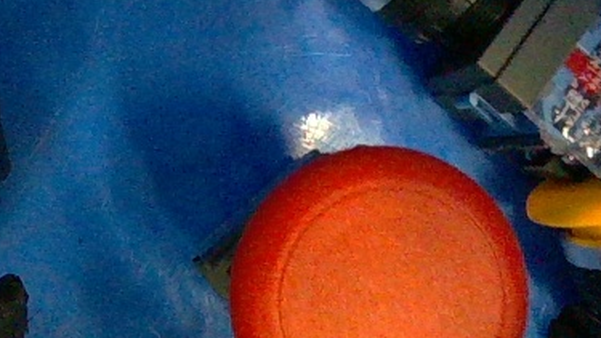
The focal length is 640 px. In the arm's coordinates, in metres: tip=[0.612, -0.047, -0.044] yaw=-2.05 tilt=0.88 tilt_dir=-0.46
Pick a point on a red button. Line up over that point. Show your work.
Red button: at (379, 292)
Spot straight below the gripper: (286, 304)
Error right in the picture ≈ 0.009 m
Error up in the picture ≈ -0.003 m
Picture right, in the arm's axes = (cos(yaw), sin(yaw)) = (cos(-2.05), sin(-2.05)) = (-0.461, -0.887)
Picture up, in the arm's axes = (-sin(yaw), cos(yaw)) = (0.887, -0.461)
Move = error right × picture right + error up × picture up = 0.009 × (-0.461, -0.887) + (-0.003) × (0.887, -0.461) = (-0.007, -0.007) m
New position = tip + move = (0.612, -0.047) + (-0.007, -0.007) = (0.605, -0.054) m
Distance to move = √((-0.007)² + (-0.007)²) = 0.010 m
Already lined up (within 0.02 m)? 0.010 < 0.02, so yes
